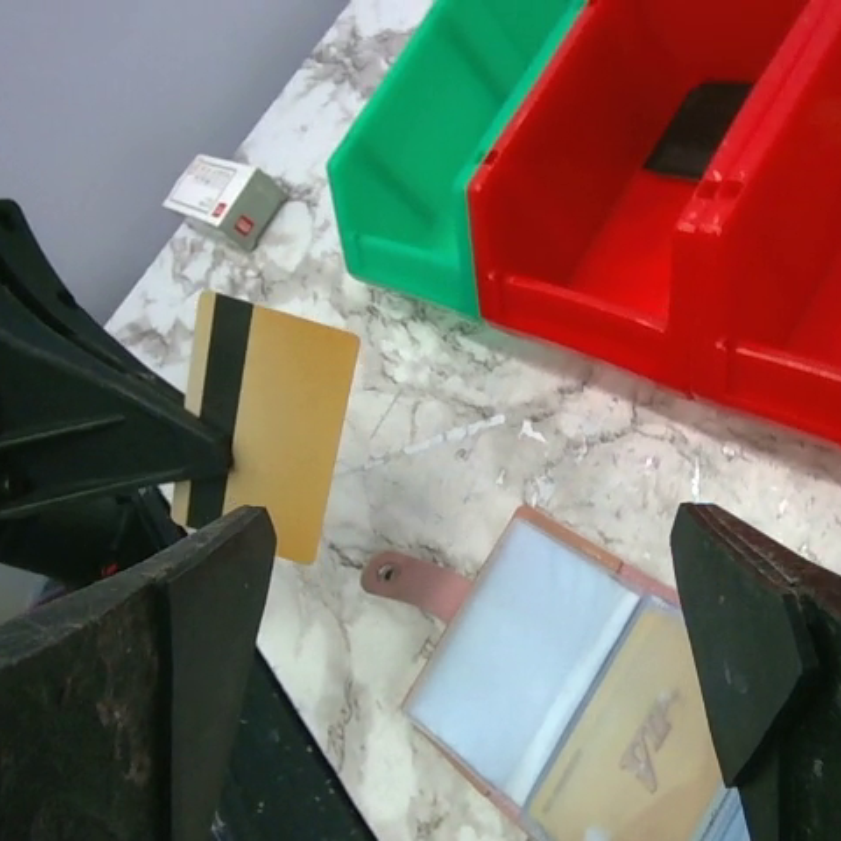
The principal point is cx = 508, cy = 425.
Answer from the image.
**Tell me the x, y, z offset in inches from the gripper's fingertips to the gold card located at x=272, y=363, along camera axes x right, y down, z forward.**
(-2.7, -1.5, 3.6)

